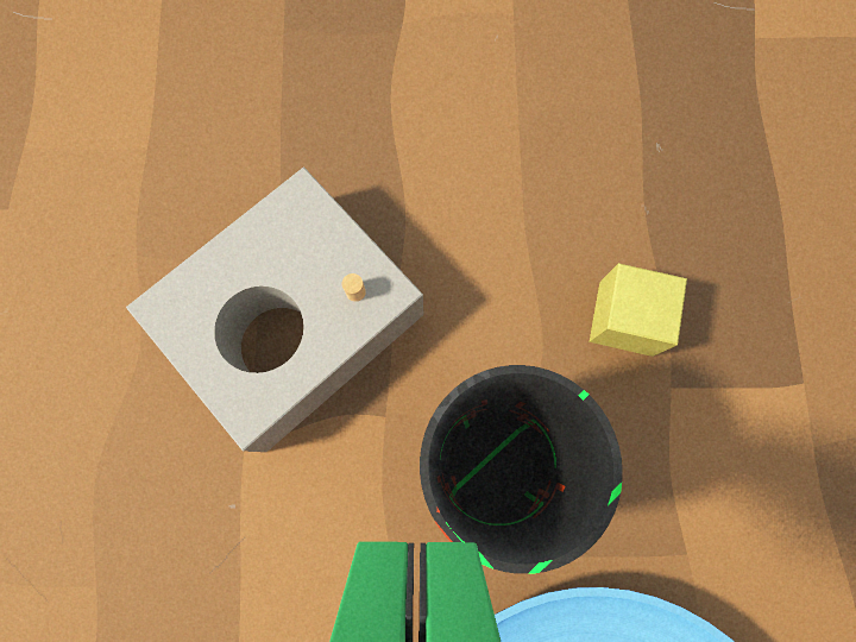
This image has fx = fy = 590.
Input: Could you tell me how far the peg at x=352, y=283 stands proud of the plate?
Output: Around 0.4in.
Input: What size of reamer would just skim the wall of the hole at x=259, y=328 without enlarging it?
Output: Around 1.2in.
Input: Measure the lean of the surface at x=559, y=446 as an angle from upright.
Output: Around 9 deg.
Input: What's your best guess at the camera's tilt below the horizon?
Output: Around 77 deg.
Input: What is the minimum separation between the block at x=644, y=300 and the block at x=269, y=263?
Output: Around 2.7in.
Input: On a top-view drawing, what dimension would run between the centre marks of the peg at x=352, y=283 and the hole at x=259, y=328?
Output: Around 1.4in.
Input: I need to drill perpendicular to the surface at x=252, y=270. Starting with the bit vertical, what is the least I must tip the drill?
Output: Around 0 deg.
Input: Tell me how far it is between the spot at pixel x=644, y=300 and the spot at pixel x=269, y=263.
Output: Around 5.4in.
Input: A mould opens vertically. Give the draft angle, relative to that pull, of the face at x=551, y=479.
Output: Around 11 deg.
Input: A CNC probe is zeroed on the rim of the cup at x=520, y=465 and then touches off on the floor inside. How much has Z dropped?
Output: Around 2.7in.
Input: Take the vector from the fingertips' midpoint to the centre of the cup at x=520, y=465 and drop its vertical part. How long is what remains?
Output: Around 1.3in.
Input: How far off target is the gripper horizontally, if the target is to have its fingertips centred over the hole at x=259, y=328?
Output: Around 3.5in.
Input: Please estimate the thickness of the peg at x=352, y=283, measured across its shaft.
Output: Around 0.3in.
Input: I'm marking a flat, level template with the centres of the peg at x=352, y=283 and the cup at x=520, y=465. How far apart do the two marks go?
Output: Around 3.1in.
